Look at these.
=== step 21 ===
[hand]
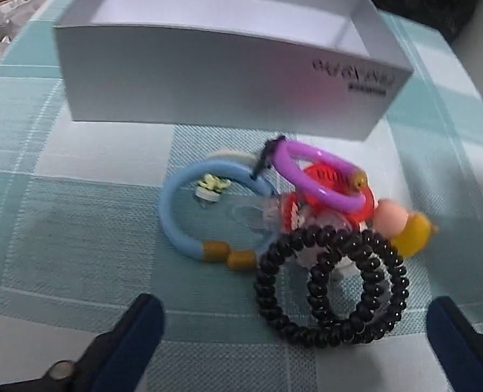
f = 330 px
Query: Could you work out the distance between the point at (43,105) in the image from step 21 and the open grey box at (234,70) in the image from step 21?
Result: I'd say 12.1 cm.
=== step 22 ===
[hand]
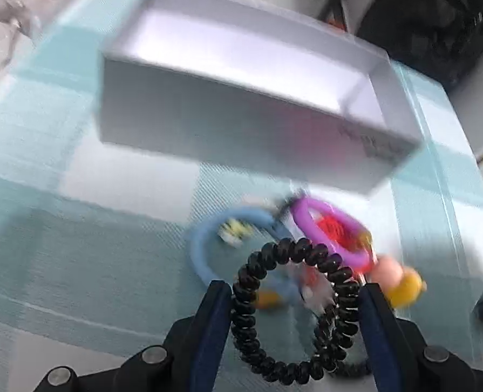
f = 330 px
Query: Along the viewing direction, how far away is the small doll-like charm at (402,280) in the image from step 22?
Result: Its depth is about 16.6 cm.
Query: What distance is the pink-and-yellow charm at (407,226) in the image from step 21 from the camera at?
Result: About 14.6 cm from the camera.
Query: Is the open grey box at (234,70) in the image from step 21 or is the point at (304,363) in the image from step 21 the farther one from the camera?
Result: I'd go with the open grey box at (234,70) in the image from step 21.
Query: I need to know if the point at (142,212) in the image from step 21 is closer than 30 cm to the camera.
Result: Yes
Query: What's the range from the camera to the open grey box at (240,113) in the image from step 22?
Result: It's roughly 16.0 cm from the lens.
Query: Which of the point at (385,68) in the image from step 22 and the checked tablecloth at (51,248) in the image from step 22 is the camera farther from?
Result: The point at (385,68) in the image from step 22, I'd say.
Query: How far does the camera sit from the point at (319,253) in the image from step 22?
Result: 11.3 cm, roughly.
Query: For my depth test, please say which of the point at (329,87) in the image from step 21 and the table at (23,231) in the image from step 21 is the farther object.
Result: The point at (329,87) in the image from step 21 is farther.
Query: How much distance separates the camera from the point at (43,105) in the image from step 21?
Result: The depth is 17.2 cm.
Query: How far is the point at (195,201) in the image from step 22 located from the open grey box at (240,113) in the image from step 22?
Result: Looks like 5.4 cm.
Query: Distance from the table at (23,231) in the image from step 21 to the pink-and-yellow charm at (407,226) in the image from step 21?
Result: roughly 18.6 cm
